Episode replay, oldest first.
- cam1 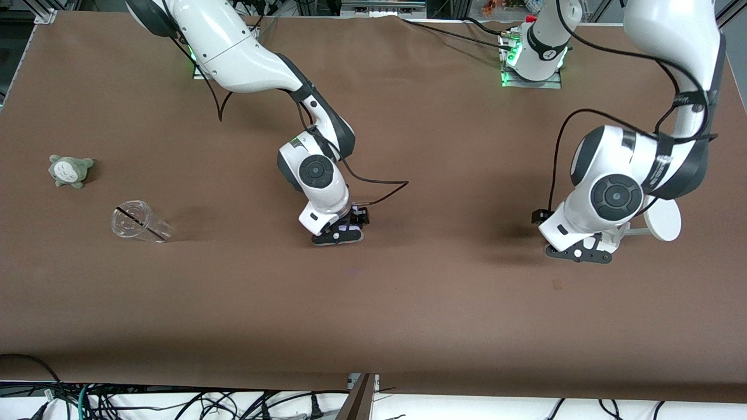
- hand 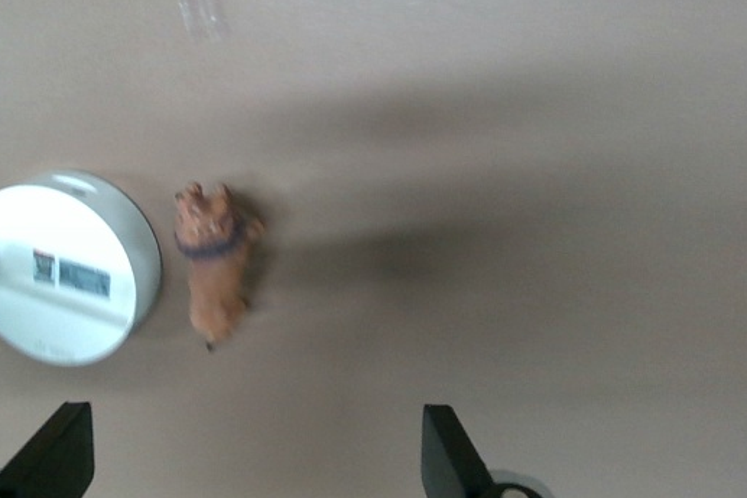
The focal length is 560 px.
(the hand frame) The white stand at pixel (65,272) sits 0.22m from the gripper's fingertips.
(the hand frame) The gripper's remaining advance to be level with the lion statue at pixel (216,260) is 0.12m.
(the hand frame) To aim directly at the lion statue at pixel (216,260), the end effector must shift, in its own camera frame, up.
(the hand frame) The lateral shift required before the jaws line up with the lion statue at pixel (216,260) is 0.03m to the left.
